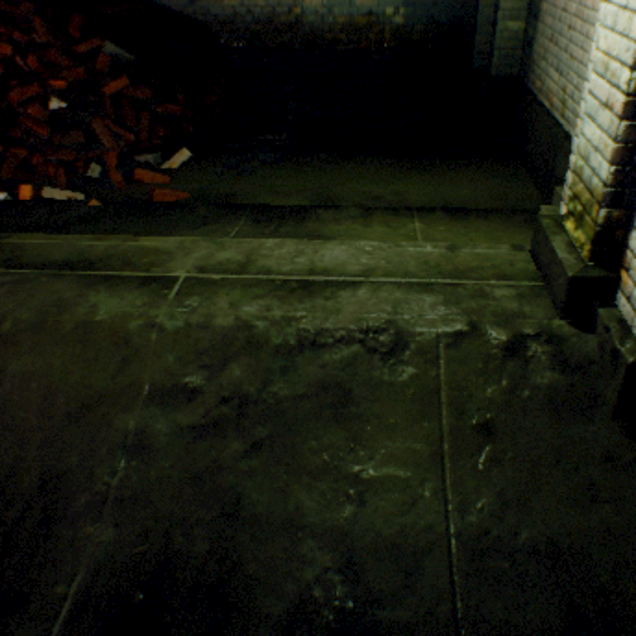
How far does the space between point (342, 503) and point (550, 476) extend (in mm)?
790

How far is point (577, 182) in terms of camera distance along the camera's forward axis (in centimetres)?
265

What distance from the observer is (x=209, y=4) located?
659 centimetres

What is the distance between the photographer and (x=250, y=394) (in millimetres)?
2517

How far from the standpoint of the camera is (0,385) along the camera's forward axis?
262cm

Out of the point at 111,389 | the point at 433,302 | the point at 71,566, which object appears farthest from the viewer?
the point at 433,302

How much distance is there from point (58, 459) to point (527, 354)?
1949 millimetres

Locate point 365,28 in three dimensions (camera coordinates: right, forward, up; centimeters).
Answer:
(55, 657, 335)

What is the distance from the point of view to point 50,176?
5481 millimetres

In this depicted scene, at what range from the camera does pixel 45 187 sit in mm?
4912

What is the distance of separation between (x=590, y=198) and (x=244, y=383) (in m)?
1.69

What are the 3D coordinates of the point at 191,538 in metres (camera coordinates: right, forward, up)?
(-0.44, 2.17, -0.76)

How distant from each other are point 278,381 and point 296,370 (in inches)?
3.5

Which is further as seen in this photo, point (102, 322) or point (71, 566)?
point (102, 322)

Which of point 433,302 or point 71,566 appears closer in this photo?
point 71,566

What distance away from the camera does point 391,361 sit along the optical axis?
8.29 ft

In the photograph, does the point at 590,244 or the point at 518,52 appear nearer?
the point at 590,244

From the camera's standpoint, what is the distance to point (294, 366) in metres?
2.55

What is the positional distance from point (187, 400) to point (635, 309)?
6.10 ft

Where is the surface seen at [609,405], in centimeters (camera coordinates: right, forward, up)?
(118, 237, -35)

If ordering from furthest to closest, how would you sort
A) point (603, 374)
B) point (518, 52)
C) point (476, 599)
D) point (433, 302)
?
point (518, 52), point (433, 302), point (603, 374), point (476, 599)

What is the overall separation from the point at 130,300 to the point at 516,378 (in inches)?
70.3

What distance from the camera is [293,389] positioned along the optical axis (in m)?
2.51
